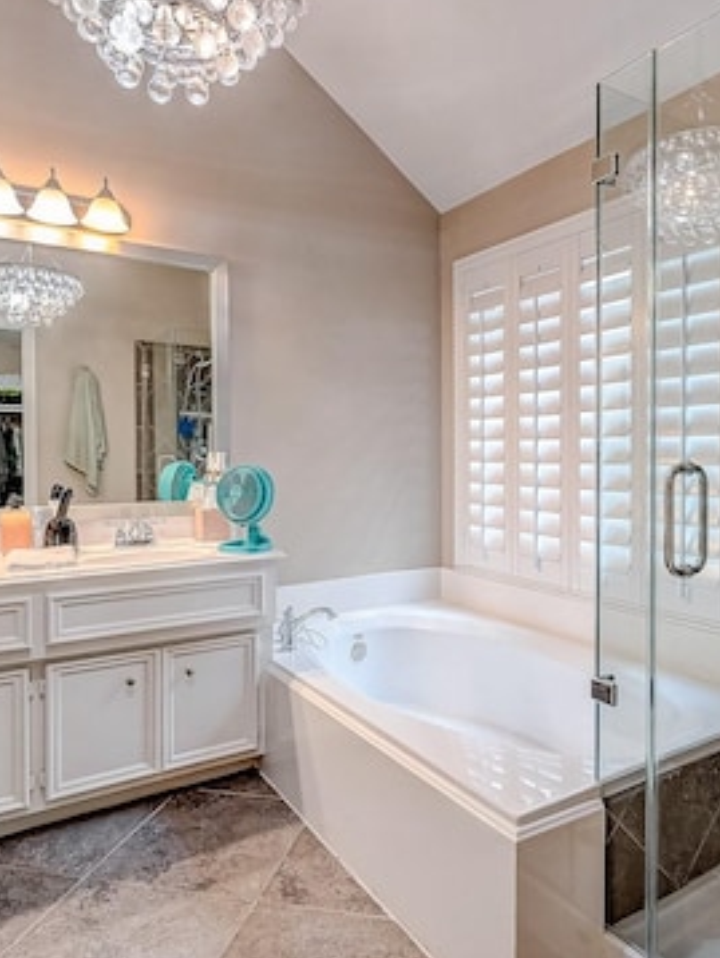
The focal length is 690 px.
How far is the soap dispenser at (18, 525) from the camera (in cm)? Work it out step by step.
Edges: (14, 496), (17, 551)
Real span ≈ 19.6 cm
Span in the image = √((17 − 14)² + (551 − 496)²) = 55 px
Depth = focal length × real span ÷ span in the image = 690 × 19.6 ÷ 55 = 245.9 cm
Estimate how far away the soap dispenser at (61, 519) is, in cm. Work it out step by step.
Edges: (60, 483), (60, 547)
Real span ≈ 22.9 cm
Span in the image = 547 − 483 = 64 px
Depth = focal length × real span ÷ span in the image = 690 × 22.9 ÷ 64 = 246.9 cm
